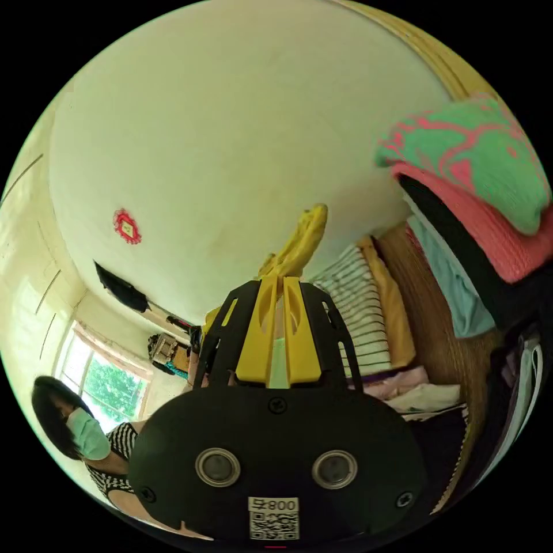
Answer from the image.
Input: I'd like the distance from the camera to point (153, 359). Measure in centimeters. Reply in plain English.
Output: Close to 255.8 centimeters.
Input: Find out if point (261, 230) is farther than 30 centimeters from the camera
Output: Yes.
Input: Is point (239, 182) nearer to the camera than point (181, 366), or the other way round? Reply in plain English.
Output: Point (239, 182) is in front.
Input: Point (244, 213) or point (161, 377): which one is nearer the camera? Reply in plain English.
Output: Point (244, 213), I think.
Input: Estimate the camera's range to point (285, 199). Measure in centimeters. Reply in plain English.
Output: Roughly 60.5 centimeters.
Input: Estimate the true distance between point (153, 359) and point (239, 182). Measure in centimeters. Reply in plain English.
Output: Best guess: 374.5 centimeters.
